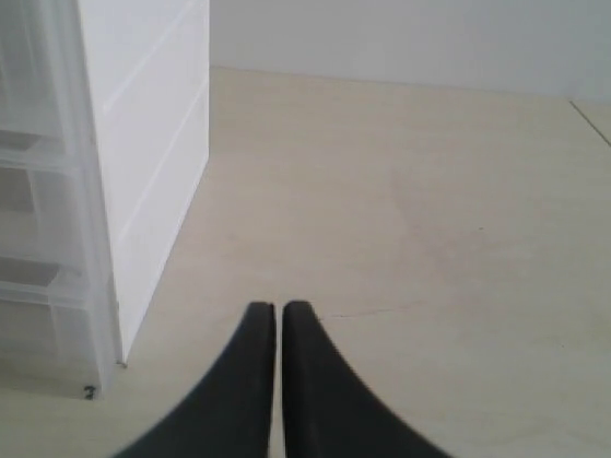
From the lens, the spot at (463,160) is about 52.5 centimeters away.
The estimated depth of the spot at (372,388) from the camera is 31.1 centimeters.
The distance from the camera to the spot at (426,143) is 54.5 centimeters.
